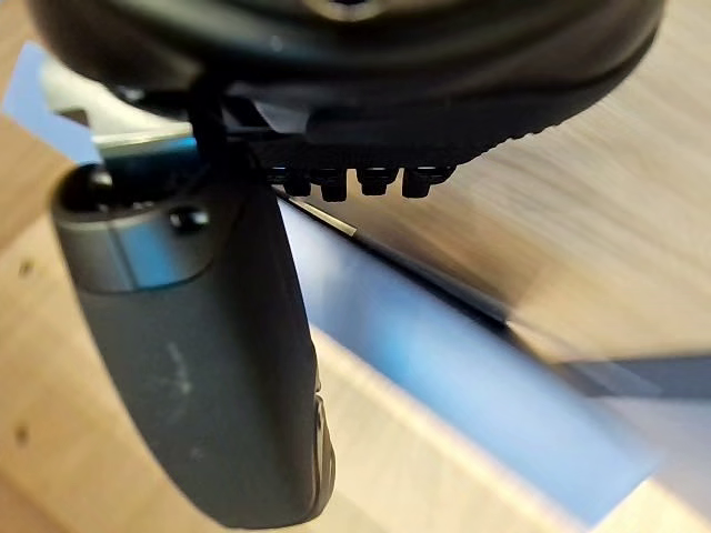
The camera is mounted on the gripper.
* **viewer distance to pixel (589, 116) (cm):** 11.3
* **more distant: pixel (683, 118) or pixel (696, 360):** pixel (696, 360)
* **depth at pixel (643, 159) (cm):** 11.4
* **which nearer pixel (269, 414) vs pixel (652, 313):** pixel (269, 414)
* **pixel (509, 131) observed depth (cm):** 6.2
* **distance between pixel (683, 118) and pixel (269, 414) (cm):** 14.1
